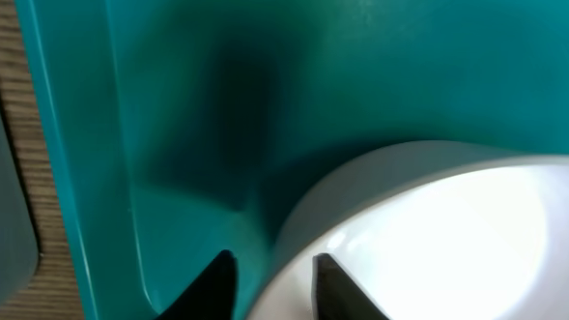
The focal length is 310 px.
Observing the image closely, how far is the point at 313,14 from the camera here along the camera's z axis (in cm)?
9.2

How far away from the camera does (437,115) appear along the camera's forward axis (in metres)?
0.10

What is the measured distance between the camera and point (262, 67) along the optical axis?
97 mm

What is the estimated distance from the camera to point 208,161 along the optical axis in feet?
0.35

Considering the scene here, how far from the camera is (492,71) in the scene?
3.86 inches

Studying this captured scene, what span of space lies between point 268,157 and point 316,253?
0.04m

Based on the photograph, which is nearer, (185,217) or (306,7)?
(306,7)

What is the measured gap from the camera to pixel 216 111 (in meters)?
0.10

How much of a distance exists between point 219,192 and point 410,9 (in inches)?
3.32

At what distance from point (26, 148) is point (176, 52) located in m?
0.07

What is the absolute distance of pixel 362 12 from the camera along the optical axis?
9.2 centimetres

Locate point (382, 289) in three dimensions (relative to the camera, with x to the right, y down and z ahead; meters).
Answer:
(0.036, 0.047, 0.116)

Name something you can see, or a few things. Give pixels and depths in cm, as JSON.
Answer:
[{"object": "bowl", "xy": [449, 242], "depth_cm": 10.8}]

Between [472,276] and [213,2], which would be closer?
[213,2]

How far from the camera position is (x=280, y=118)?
10.3 cm

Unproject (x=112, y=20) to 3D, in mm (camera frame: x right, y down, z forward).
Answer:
(-52, -42, 91)

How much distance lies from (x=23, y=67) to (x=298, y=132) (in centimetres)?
9.2
